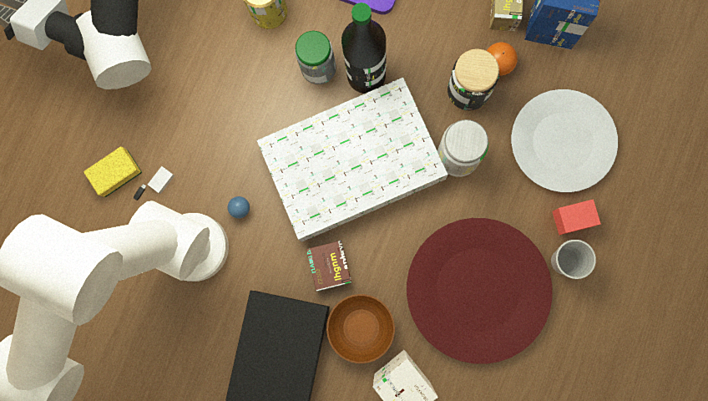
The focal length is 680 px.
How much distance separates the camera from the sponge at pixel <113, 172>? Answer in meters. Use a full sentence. The picture puts the sponge at pixel <113, 172> at a depth of 1.30 m.
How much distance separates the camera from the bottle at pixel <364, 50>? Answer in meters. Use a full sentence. The picture puts the bottle at pixel <364, 50> at a depth of 1.13 m.
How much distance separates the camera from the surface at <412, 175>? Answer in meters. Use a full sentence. The picture puts the surface at <412, 175> at a depth of 1.25 m.
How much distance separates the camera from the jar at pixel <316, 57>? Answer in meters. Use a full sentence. The picture puts the jar at pixel <316, 57> at a depth of 1.23 m.
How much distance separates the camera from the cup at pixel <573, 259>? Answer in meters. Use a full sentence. The picture puts the cup at pixel <573, 259> at a depth of 1.27 m.
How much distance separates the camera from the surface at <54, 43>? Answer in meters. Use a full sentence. The picture puts the surface at <54, 43> at a depth of 1.38 m.
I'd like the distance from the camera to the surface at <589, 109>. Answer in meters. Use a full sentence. Relative to the camera, the surface at <589, 109> sits at a depth of 1.30 m.
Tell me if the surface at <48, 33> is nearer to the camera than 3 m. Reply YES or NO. YES
